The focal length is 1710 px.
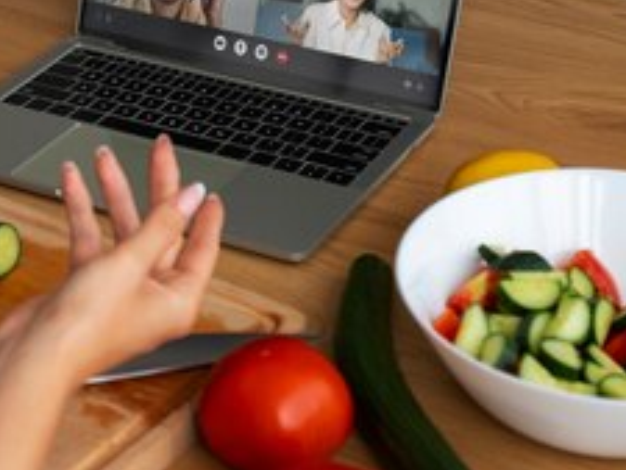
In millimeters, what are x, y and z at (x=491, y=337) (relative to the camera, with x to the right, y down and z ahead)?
(117, 68, 1154)

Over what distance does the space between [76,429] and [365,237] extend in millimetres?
340

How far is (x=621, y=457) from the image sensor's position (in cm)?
112

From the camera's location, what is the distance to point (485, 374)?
43.0 inches

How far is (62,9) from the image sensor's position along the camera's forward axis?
5.70 ft

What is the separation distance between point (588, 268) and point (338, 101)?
0.37 metres

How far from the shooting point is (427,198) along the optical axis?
4.63ft

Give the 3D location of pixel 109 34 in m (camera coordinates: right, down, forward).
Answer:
(-0.20, -0.19, 1.63)

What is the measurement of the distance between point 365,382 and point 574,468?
14 cm

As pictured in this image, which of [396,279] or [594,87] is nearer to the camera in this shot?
[396,279]

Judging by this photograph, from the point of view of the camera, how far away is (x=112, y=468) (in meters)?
1.07

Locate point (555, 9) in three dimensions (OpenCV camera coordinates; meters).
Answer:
(0.24, -0.23, 1.75)

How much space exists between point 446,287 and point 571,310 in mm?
113

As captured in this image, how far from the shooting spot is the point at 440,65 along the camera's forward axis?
1.49 meters

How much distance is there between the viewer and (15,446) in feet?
3.28

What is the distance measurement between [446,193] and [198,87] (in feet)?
0.98

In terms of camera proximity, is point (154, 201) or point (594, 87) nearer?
point (154, 201)

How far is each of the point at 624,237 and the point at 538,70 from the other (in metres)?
0.37

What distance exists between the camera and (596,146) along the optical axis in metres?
1.49

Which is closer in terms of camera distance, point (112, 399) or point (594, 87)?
point (112, 399)

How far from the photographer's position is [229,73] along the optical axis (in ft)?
5.17
